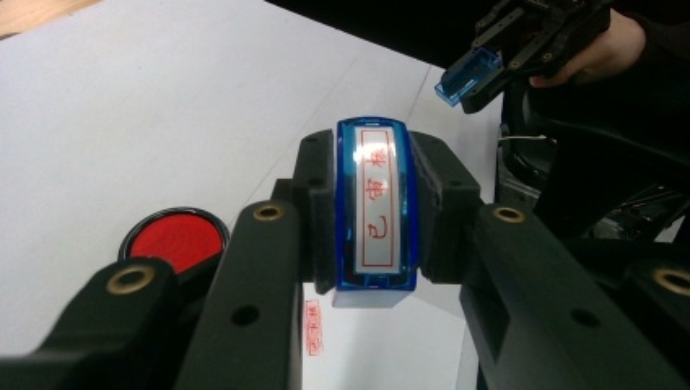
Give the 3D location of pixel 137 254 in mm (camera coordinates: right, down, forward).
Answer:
(-132, 38, 223)

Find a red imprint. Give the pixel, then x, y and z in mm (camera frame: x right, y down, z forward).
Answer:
(314, 325), at (-20, 86, 231)

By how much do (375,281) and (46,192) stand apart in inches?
10.75

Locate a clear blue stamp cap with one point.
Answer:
(467, 77)

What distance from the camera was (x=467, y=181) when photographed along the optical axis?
0.279ft

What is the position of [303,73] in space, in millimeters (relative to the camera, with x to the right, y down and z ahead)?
(-48, -141, 410)

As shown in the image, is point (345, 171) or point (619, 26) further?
point (619, 26)

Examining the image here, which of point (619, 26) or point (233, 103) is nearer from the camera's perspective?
point (619, 26)

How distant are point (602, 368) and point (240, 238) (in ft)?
0.200

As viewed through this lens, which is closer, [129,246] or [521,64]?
[129,246]

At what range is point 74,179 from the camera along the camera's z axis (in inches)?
10.29

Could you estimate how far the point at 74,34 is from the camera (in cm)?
36.7

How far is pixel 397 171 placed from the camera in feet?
0.312

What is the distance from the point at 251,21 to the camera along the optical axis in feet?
1.503

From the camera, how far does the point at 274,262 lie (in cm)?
6.4

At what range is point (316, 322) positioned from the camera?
23.2cm

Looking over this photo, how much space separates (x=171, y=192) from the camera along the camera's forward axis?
0.272 metres

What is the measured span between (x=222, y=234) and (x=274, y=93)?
18.9 cm

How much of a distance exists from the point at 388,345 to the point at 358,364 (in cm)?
2.4
